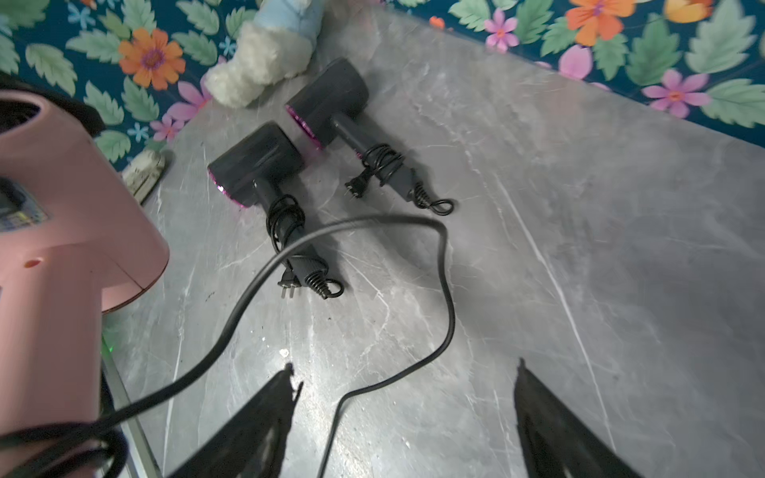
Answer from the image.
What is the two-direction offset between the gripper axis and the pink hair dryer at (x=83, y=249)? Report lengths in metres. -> 0.19 metres to the left and 0.01 metres up
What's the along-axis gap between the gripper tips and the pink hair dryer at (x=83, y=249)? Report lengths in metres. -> About 0.08 metres
